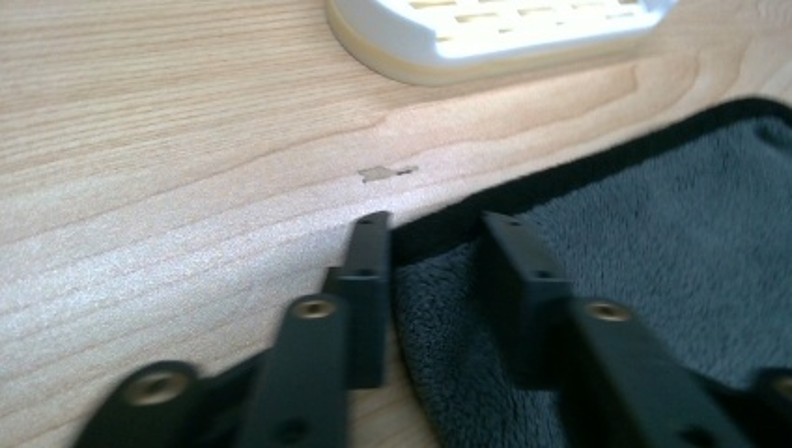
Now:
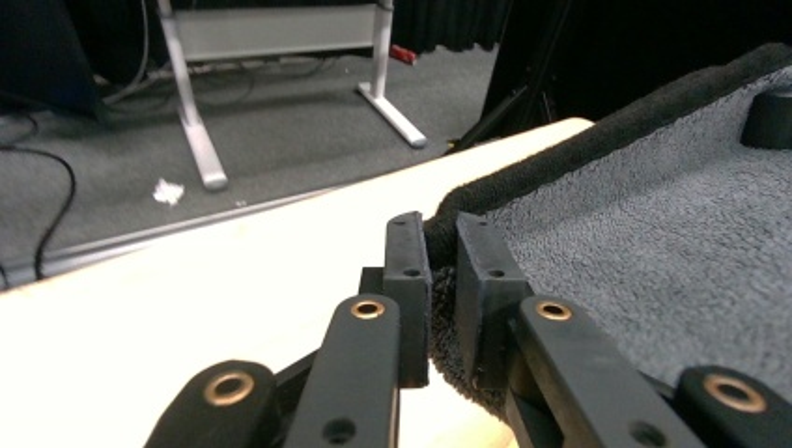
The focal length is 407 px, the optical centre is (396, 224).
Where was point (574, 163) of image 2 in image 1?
moved
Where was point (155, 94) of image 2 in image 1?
out of view
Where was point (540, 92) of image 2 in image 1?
out of view
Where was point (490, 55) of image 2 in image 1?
out of view
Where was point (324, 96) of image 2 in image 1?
out of view
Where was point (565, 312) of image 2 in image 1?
on the gripper
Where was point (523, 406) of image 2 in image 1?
on the gripper
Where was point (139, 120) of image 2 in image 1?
out of view
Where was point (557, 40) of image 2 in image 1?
out of view
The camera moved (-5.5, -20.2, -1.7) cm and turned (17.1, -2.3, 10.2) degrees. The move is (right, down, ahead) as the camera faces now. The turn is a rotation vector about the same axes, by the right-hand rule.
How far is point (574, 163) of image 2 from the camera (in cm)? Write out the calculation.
In image 1: it moved, so can't triangulate
Estimated depth ~ 12.4 cm
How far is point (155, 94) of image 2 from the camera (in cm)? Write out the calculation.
In image 1: out of view, so can't triangulate
Estimated depth ~ 160.0 cm
